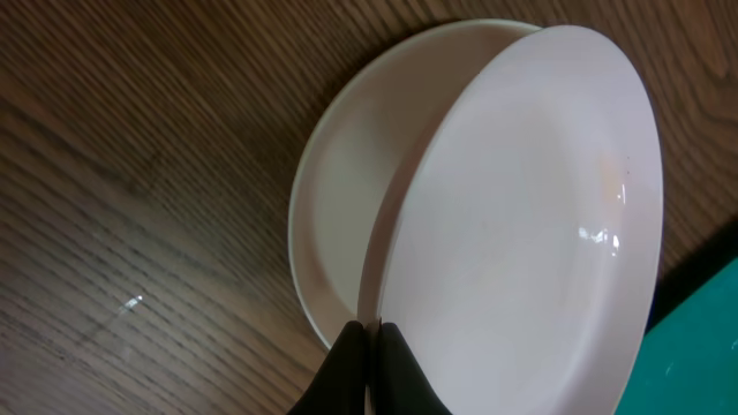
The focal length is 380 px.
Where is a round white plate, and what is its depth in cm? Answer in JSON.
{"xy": [398, 97], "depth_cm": 17.4}
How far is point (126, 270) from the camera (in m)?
0.173
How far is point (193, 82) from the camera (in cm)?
16.1
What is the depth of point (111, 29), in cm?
15.0
